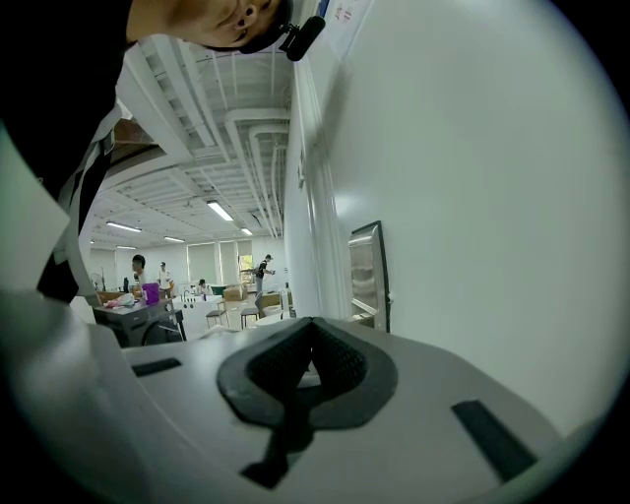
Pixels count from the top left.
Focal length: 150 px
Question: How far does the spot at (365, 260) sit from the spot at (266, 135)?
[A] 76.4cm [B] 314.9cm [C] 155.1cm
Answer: [C]

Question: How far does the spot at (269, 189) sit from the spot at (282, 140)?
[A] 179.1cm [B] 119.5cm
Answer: [B]

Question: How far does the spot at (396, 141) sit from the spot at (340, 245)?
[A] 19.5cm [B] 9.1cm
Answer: [A]

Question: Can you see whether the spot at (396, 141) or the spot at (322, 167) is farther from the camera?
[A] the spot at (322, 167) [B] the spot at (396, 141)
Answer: [A]

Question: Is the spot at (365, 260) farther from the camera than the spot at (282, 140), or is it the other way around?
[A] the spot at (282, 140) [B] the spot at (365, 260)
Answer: [A]

